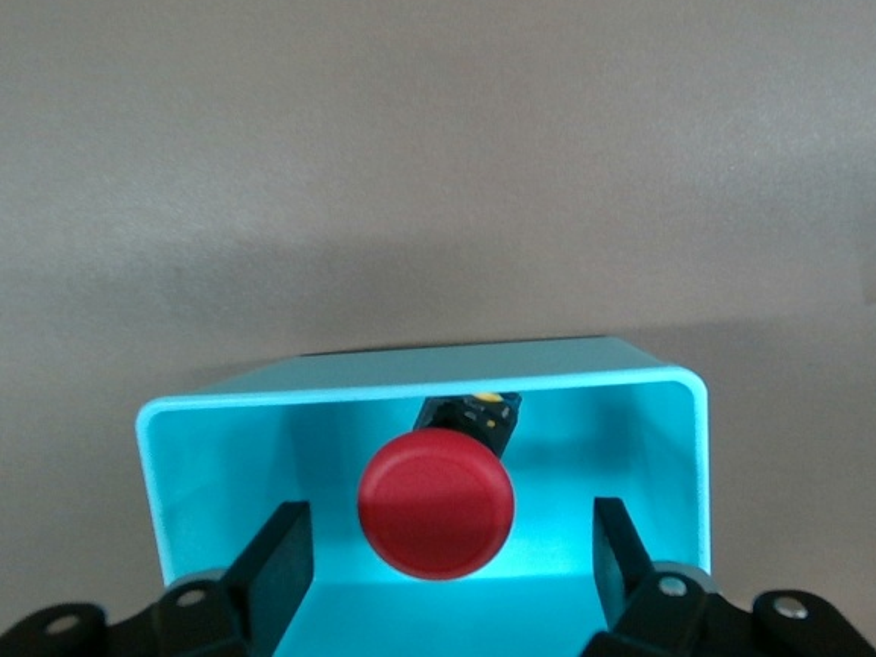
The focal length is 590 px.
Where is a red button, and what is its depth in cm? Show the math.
Location: (434, 507)
Opposite edges: (357, 504), (513, 504)
Apparent size = 513 − 357 = 156 px
Physical size ≈ 3.8 cm
Distance from the camera = focal length × physical size / apparent size = 590 × 3.8 / 156 = 14.4 cm
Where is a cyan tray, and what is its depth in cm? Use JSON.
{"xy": [676, 430], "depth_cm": 15.7}
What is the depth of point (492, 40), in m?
0.197
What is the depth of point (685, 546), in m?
0.156
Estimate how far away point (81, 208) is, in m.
0.211
